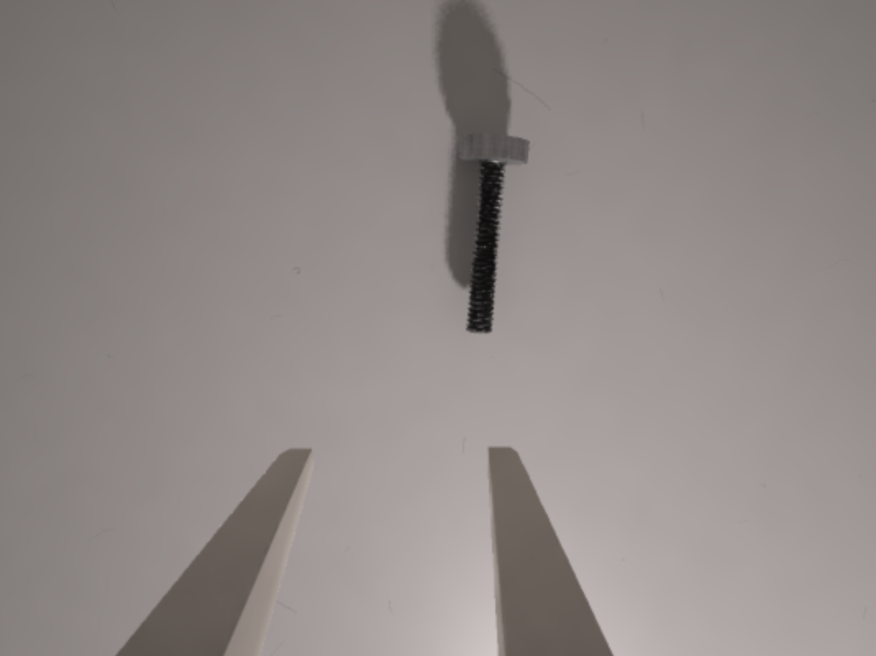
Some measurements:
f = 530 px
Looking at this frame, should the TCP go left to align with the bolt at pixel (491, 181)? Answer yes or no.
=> no
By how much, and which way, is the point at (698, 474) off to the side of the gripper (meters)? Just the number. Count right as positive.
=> 0.092
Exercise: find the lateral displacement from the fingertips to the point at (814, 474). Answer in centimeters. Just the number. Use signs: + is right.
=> 13.8
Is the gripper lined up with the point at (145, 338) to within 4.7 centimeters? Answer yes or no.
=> no
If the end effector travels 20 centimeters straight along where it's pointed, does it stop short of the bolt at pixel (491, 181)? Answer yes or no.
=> no
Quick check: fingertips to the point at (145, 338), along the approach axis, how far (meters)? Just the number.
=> 0.063
